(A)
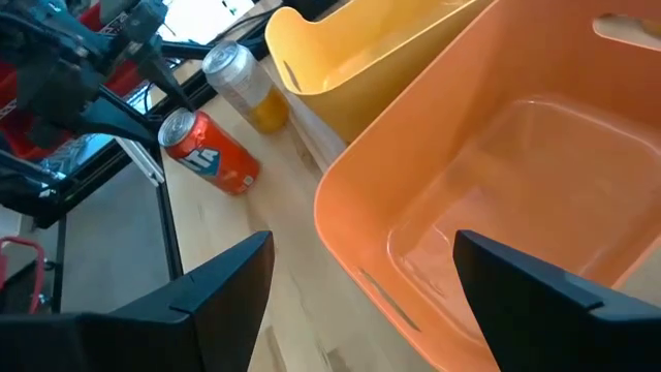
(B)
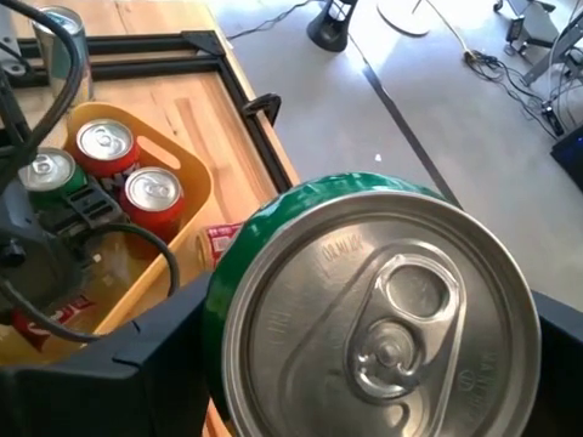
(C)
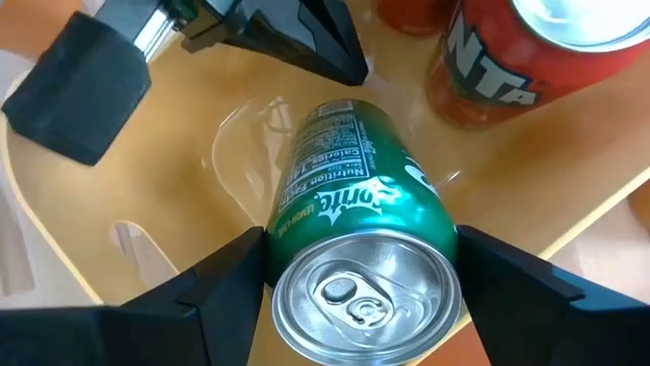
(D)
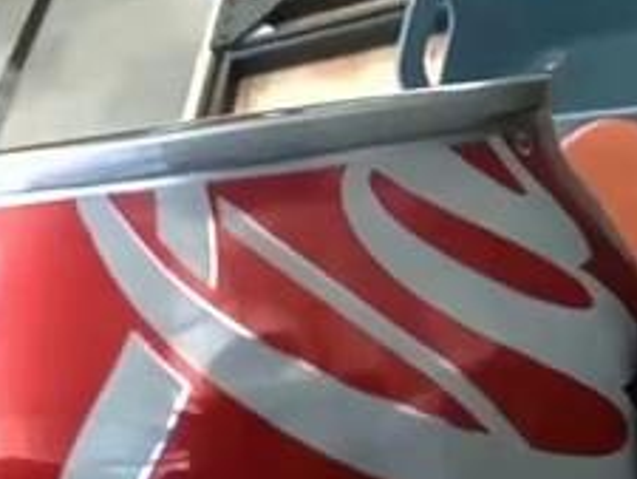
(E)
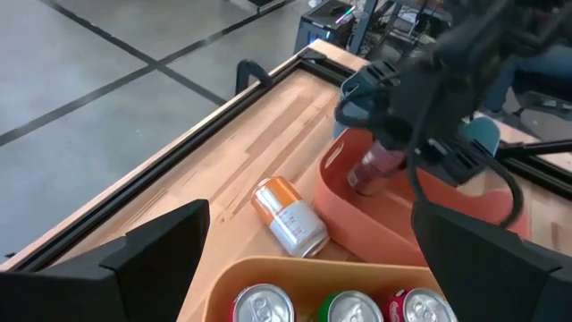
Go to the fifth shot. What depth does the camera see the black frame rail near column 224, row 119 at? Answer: 57.4cm
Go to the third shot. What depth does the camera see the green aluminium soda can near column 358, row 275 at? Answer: 8.7cm
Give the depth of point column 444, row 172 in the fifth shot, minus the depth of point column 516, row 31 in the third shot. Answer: 21.2cm
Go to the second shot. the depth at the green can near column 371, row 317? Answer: 7.3cm
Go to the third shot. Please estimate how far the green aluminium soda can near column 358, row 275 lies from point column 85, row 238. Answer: 13.5cm
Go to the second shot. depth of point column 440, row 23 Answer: 282.5cm
